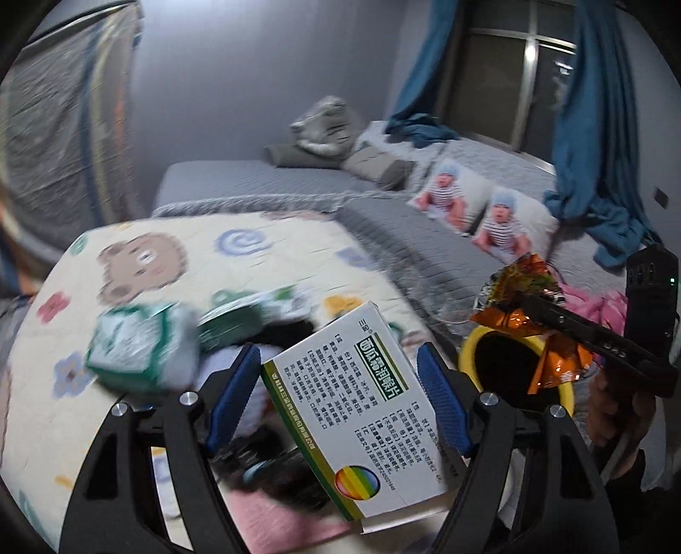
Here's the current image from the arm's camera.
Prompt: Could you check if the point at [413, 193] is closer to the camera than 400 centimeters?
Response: Yes.

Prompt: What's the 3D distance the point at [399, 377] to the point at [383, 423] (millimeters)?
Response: Roughly 22 millimeters.

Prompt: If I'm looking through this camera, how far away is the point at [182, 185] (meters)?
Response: Looks like 1.125 meters.

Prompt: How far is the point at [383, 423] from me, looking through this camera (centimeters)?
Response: Estimated at 10.2 centimeters.

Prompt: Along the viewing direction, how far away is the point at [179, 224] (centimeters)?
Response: Around 52.7 centimeters.

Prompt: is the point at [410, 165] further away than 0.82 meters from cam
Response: Yes.

